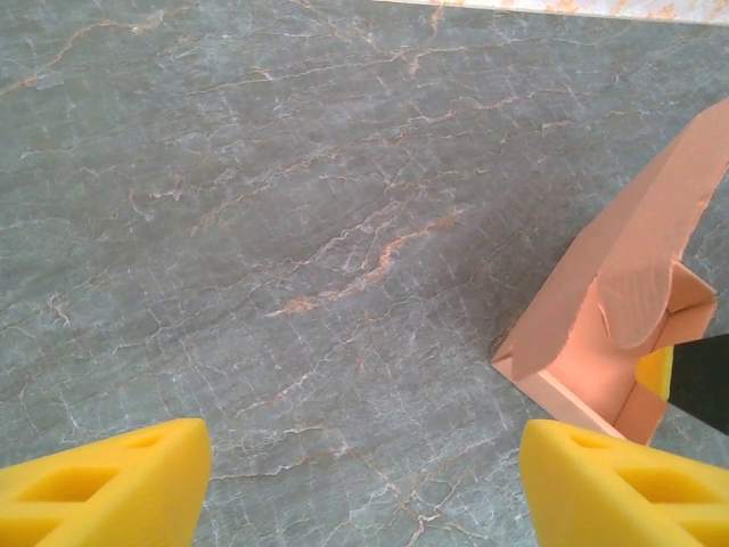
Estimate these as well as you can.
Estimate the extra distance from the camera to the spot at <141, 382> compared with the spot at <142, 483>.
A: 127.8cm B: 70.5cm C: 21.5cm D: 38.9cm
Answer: C: 21.5cm
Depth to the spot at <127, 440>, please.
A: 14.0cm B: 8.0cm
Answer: B: 8.0cm
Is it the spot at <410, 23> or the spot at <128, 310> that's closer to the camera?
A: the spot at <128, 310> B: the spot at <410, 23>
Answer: A: the spot at <128, 310>
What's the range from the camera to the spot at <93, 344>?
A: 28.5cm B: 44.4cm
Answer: A: 28.5cm
